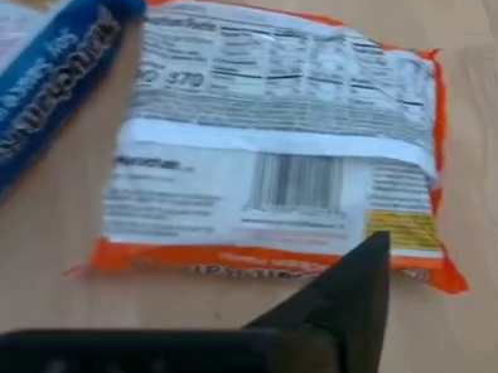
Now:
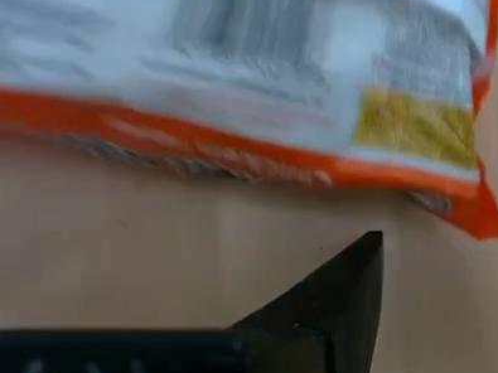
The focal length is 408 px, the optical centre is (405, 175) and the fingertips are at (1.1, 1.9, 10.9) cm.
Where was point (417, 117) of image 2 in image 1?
[399, 224]
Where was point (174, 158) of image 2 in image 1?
[256, 269]
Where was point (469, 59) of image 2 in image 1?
[426, 182]
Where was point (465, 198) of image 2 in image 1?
[437, 269]
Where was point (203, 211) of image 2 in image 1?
[270, 298]
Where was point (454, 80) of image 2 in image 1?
[418, 197]
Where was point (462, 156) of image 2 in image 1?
[430, 243]
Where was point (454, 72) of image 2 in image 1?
[418, 192]
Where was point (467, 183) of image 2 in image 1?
[436, 259]
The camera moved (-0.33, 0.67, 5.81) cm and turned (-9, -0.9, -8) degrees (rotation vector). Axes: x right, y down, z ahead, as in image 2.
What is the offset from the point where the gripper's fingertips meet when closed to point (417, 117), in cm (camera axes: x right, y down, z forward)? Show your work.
In image 1: (399, 224)
Lens distortion: small
Without the rotation = (399, 224) rotated by (9, 0.9, 8) degrees = (403, 159)
Parallax in y = 159 - 117 = 42 px
Pixels from centre = 159 - 175 = -16 px
Depth = (focal length * move down - pixels from centre * move ahead) / parallax = (408 * 0.67 - (-16) * 5.81) / 42 = (273.36 - (-92.96)) / 42 = 366.32 / 42 = 8.7 cm
Right of the camera = (x - centre x) * depth / focal length = (417 - 405) * 8.7 / 408 = 0.3 cm
Down from the camera = (y - centre y) * depth / focal length = (117 - 175) * 8.7 / 408 = -1.2 cm
From the fingertips = (right, down, depth) - fingertips = (0.3, -1.2, 8.7) - (1.1, 1.9, 10.9) = (-0.8, -3.1, -2.2) cm
Between the fingers? no
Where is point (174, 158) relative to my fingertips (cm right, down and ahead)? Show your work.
In image 1: (256, 269)
Lens distortion: small
Without the rotation = (256, 269) rotated by (9, 0.9, 8) degrees = (259, 183)
Parallax in x = 259 - 174 = 85 px
Pixels from centre = 259 - 405 = -146 px
Depth = (focal length * move right - pixels from centre * move ahead) / parallax = (408 * (-0.33) - (-146) * 5.81) / 85 = (-134.64 - (-848.26)) / 85 = 713.62 / 85 = 8.4 cm
Right of the camera = (x - centre x) * depth / focal length = (174 - 405) * 8.4 / 408 = -4.8 cm
Down from the camera = (y - centre y) * depth / focal length = (158 - 175) * 8.4 / 408 = -0.4 cm
From the fingertips = (right, down, depth) - fingertips = (-4.8, -0.4, 8.4) - (1.1, 1.9, 10.9) = (-5.9, -2.3, -2.5) cm
Between the fingers? no
